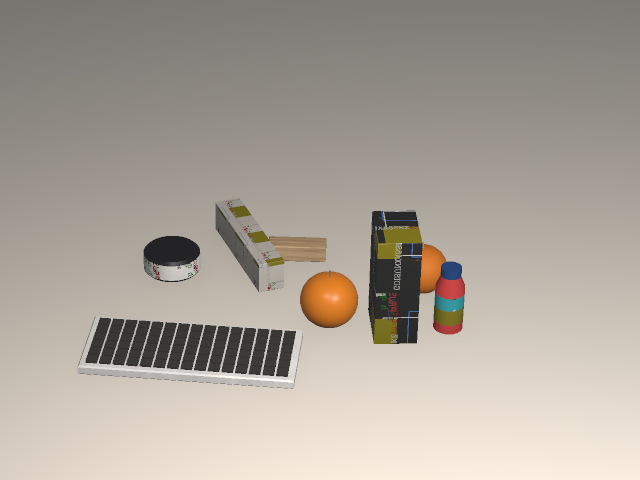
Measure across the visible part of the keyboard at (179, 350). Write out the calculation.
True size ~ 30.2 cm
Endpoints: (85, 344), (298, 359)
Size in pixels = sqrt((298 - 85)**2 + (359 - 344)**2) = 214 px
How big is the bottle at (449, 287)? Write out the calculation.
True size ~ 10.8 cm
Endpoints: (447, 334), (451, 262)
Size in pixels = sqrt((451 - 447)**2 + (334 - 262)**2) = 72 px
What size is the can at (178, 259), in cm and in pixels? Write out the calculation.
True size ~ 8.2 cm
Endpoints: (144, 259), (199, 259)
Size in pixels = 199 - 144 = 55 px
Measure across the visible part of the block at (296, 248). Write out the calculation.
True size ~ 7.4 cm
Endpoints: (276, 248), (325, 250)
Size in pixels = sqrt((325 - 276)**2 + (250 - 248)**2) = 49 px
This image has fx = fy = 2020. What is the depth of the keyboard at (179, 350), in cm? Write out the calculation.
Depth = focal length * true size / size in pixels = 2020 * 30.2 / 214 = 285.1 cm
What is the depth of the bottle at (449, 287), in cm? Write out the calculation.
Depth = focal length * true size / size in pixels = 2020 * 10.8 / 72 = 303.0 cm
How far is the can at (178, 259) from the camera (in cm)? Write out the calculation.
Depth = focal length * true size / size in pixels = 2020 * 8.2 / 55 = 301.2 cm
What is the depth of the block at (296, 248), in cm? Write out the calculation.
Depth = focal length * true size / size in pixels = 2020 * 7.4 / 49 = 305.1 cm
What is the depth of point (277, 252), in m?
3.00
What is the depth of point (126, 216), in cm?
317.2
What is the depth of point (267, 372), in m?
2.78
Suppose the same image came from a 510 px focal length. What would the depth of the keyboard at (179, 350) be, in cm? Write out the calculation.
Depth = focal length * true size / size in pixels = 510 * 30.2 / 214 = 72.0 cm
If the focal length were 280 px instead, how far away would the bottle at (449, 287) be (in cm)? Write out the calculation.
Depth = focal length * true size / size in pixels = 280 * 10.8 / 72 = 42.0 cm
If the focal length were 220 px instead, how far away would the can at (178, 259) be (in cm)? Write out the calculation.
Depth = focal length * true size / size in pixels = 220 * 8.2 / 55 = 32.8 cm
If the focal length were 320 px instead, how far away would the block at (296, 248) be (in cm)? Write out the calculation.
Depth = focal length * true size / size in pixels = 320 * 7.4 / 49 = 48.3 cm
